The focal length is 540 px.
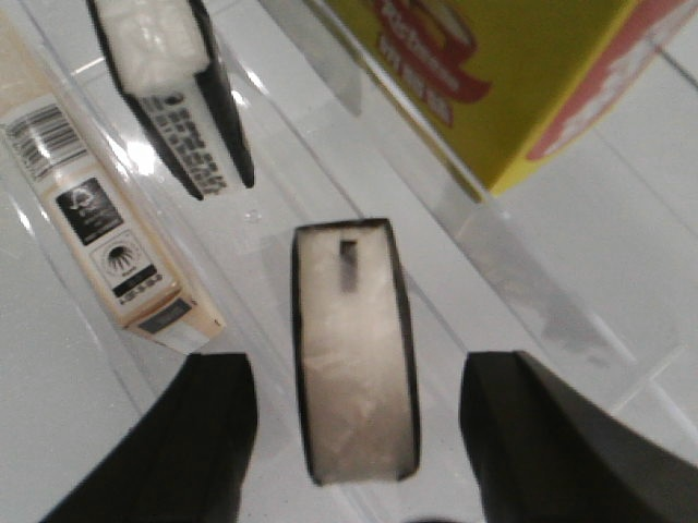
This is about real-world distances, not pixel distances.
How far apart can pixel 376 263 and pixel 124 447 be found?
0.199ft

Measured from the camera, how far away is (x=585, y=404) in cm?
8.9

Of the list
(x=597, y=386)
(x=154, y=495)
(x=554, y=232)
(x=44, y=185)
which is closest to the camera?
(x=154, y=495)

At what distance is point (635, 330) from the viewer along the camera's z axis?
274 mm

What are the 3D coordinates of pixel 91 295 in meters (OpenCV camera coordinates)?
(-0.124, 0.023, 0.264)

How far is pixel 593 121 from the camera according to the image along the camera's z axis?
0.412 ft

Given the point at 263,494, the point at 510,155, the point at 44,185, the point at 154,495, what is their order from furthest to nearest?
the point at 263,494 > the point at 44,185 > the point at 510,155 > the point at 154,495

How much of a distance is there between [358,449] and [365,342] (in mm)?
21

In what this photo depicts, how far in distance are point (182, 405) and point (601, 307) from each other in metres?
0.241

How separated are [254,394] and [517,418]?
56 millimetres

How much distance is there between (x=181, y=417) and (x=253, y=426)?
25 millimetres

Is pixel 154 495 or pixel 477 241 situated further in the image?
pixel 477 241

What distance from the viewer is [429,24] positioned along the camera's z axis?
107 mm

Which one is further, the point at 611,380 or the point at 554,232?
the point at 554,232

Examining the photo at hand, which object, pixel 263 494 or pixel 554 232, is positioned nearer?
pixel 263 494

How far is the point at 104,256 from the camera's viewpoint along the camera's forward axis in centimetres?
18.2

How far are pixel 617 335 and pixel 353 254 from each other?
209mm

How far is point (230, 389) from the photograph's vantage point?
101 millimetres

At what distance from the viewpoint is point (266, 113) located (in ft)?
0.979

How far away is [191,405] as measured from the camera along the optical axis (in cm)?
9.6

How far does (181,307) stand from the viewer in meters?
0.193

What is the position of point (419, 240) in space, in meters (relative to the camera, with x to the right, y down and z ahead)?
(0.039, -0.005, 0.281)

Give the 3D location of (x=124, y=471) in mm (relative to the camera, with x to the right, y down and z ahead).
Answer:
(-33, 33, 81)
